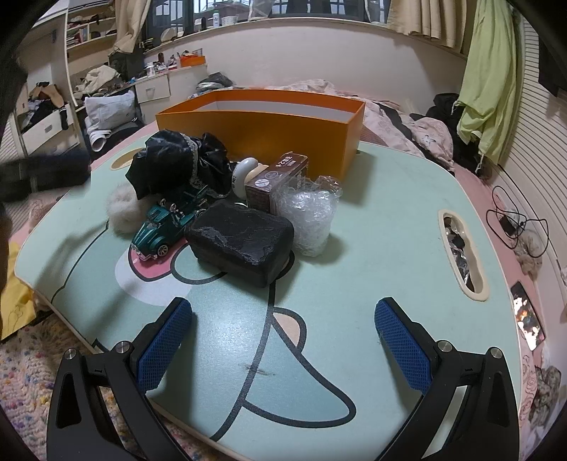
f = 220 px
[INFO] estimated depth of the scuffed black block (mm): 112
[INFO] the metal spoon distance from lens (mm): not in this picture
